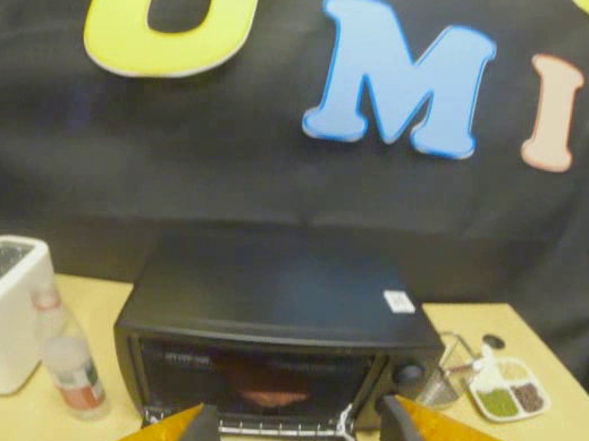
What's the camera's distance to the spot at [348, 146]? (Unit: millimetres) The spot at [348, 146] lies at roughly 648 mm from the camera.
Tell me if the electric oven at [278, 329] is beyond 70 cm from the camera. no
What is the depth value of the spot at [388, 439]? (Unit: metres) The distance between the lens and the spot at [388, 439] is 0.118 m.
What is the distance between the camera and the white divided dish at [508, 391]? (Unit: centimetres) The range from the camera to the white divided dish at [508, 391] is 48.6 cm.
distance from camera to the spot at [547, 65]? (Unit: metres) The depth of the spot at [547, 65] is 0.624 m.
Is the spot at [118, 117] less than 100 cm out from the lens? yes
